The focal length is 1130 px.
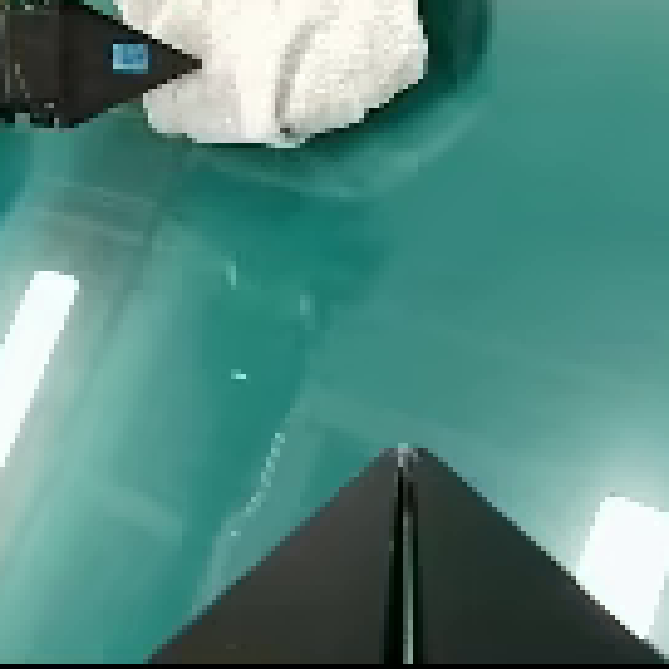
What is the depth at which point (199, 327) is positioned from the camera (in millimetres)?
555

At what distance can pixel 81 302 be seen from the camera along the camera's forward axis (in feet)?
1.98

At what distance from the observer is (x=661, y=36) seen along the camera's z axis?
0.47 meters

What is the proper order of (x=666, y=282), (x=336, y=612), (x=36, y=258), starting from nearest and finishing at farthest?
(x=336, y=612)
(x=666, y=282)
(x=36, y=258)

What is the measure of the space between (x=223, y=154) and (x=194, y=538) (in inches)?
7.77

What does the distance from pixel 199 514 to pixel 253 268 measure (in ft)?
0.40

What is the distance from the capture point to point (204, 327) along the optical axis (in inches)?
21.81

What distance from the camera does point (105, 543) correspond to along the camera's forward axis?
545mm

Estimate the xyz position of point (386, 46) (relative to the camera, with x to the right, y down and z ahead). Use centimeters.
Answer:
(2.3, -12.6, 49.1)

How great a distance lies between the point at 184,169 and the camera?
59.5 cm

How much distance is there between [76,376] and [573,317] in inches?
10.62

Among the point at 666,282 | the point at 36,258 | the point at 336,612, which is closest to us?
the point at 336,612

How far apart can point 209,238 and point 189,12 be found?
111mm

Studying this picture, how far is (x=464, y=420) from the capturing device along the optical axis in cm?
46.5

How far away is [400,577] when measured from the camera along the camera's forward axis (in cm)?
12.9

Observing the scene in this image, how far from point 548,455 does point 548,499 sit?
0.057 feet

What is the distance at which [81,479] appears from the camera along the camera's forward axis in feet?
1.86

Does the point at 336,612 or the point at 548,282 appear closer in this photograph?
the point at 336,612

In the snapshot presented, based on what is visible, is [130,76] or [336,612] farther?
[130,76]

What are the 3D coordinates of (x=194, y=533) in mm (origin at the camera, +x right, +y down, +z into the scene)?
(-64, 91, 520)

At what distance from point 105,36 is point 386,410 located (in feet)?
0.67

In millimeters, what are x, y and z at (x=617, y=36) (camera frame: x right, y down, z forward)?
(121, -128, 480)
